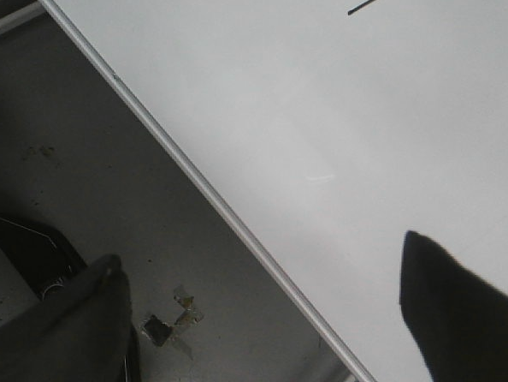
how far ahead of the gripper tips is the whiteboard at pixel (348, 142) along its axis
I need it in cm.
Answer:
Around 23.3 cm forward.
